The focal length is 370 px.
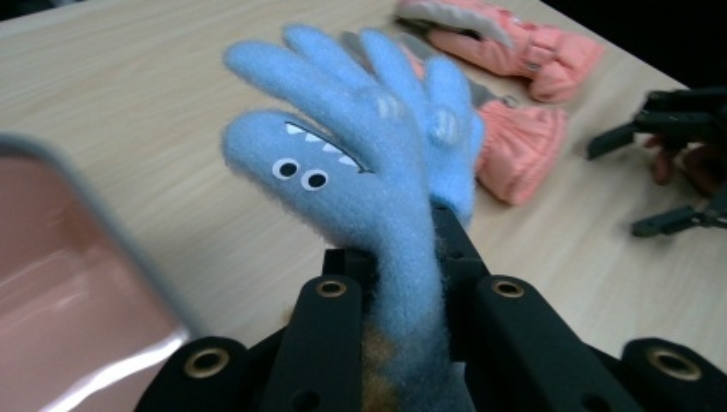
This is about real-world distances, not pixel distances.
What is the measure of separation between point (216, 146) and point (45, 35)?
0.617 ft

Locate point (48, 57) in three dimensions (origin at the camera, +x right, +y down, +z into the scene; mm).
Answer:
(-255, -121, 299)

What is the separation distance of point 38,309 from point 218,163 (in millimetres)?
134

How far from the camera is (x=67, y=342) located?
19.7 cm

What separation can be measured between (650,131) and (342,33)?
0.299 metres

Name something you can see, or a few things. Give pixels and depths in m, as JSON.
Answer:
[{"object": "blue glove", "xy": [369, 163], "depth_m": 0.095}]

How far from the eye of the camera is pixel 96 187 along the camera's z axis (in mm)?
248

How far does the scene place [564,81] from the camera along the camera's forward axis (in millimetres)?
355

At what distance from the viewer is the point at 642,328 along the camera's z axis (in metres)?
0.259

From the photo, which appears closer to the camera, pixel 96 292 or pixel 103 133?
pixel 96 292

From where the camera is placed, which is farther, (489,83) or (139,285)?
(489,83)

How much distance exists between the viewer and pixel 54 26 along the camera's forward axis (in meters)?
0.319

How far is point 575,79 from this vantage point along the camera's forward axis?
360mm

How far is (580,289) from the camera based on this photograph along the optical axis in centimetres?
26.8

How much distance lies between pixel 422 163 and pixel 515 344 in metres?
0.062

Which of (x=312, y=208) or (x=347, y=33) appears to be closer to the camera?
(x=312, y=208)

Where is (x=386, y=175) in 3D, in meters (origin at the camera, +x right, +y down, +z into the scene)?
(0.006, -0.008, 0.093)

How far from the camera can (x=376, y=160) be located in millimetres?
94
